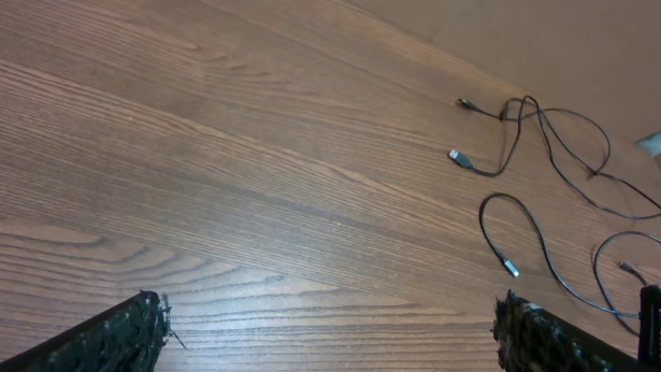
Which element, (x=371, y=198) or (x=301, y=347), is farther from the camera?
(x=371, y=198)

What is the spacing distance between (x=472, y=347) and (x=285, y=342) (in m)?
0.251

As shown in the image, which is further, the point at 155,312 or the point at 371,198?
the point at 371,198

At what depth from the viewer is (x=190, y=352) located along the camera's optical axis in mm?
325

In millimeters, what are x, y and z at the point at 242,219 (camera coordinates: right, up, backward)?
(-100, -39, -399)

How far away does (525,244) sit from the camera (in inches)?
22.45

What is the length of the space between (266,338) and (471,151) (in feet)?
1.534

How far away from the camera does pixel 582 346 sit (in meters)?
0.066

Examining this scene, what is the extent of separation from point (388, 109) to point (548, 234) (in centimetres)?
36.1

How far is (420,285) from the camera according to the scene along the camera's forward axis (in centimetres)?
45.6

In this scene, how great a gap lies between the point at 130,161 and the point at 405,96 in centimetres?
44.0

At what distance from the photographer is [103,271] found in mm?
325

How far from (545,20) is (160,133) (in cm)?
71.2

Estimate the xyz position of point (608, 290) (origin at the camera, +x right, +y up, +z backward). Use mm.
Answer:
(498, -187, -607)

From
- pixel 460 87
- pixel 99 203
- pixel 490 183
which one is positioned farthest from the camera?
pixel 460 87

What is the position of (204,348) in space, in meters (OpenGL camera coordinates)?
(-0.119, -0.155, -0.330)

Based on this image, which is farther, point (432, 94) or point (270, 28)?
point (432, 94)

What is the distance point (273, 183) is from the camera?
436 mm

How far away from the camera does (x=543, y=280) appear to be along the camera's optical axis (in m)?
0.551

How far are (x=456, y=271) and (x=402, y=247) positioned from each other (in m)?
0.091

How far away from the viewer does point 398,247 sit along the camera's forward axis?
0.468m

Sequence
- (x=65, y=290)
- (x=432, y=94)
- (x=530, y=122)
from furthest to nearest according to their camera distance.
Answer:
(x=530, y=122) → (x=432, y=94) → (x=65, y=290)

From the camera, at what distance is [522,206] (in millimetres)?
611
